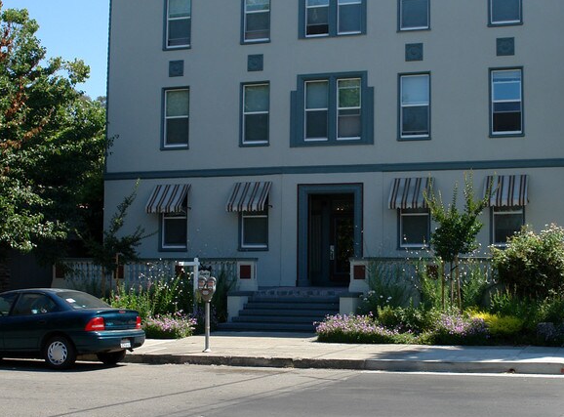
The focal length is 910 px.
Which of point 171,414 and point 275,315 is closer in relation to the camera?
point 171,414

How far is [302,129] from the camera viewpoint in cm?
2488

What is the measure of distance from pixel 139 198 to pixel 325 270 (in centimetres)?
583

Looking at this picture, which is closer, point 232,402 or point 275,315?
point 232,402

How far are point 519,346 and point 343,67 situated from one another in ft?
33.1

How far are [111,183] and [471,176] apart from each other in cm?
1063

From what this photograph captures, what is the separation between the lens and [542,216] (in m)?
22.5

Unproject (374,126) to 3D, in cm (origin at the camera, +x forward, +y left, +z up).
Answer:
(2415, -246, 219)

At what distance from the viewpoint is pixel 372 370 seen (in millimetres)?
15527

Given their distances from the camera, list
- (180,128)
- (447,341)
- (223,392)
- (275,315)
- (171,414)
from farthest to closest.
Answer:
(180,128) > (275,315) > (447,341) > (223,392) > (171,414)

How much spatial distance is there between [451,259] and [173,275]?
750 centimetres

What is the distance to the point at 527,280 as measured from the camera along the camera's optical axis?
19291 mm

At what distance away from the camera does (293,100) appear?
2498 cm

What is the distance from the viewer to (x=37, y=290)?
53.4 feet

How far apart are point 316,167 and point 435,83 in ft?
12.8

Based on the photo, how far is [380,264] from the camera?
2177cm

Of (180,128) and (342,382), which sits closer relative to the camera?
(342,382)

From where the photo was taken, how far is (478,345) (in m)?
17.7

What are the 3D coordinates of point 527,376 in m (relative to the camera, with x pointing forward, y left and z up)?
(14.22, -3.87, -2.65)

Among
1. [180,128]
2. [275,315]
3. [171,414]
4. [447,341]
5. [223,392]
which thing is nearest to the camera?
[171,414]

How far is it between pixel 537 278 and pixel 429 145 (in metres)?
5.60

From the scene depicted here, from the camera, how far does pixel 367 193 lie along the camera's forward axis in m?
24.1

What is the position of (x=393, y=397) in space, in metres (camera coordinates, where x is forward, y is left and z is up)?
(11.84, -1.45, -2.46)
